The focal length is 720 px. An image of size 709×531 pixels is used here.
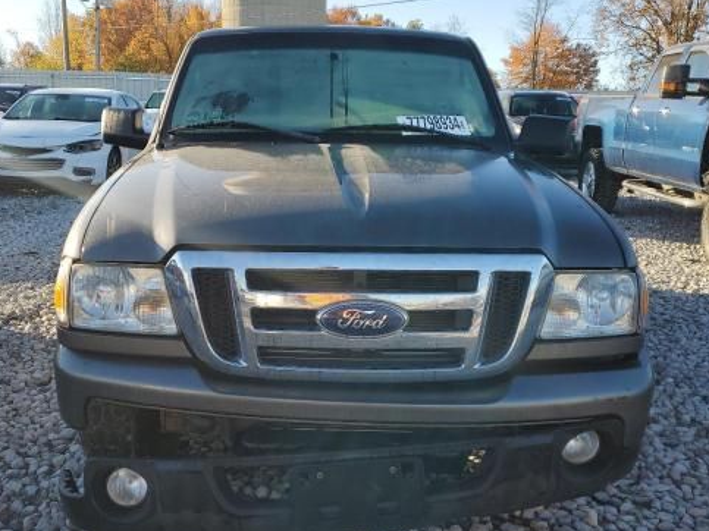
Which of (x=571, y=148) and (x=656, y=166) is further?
(x=656, y=166)

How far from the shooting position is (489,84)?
3.54 metres

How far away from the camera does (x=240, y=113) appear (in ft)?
10.7

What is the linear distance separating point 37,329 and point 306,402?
11.2 feet

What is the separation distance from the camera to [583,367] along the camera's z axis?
2.13 meters

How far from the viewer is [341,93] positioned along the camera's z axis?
333cm

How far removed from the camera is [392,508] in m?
1.98

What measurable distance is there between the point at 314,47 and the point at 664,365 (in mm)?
2766

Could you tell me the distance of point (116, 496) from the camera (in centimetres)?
199

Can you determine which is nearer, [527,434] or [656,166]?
[527,434]

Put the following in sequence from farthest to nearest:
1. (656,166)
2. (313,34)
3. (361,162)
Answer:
(656,166)
(313,34)
(361,162)

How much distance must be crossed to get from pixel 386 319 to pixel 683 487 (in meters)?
1.84

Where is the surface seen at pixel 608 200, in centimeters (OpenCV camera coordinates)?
(341, -87, 994)

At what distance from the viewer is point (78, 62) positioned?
59487 mm

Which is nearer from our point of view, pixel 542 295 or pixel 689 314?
pixel 542 295

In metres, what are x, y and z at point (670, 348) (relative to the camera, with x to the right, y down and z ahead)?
(2.02, 0.53, 4.72)

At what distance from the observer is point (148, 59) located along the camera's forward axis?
179 ft

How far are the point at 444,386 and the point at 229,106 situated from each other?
6.09ft

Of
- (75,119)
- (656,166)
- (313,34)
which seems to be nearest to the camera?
(313,34)

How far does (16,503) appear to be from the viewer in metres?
2.68

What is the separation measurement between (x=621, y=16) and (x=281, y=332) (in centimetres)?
4873

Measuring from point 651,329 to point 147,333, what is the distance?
158 inches

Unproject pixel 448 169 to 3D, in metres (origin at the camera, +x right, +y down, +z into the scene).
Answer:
(0.34, -0.35, 2.64)
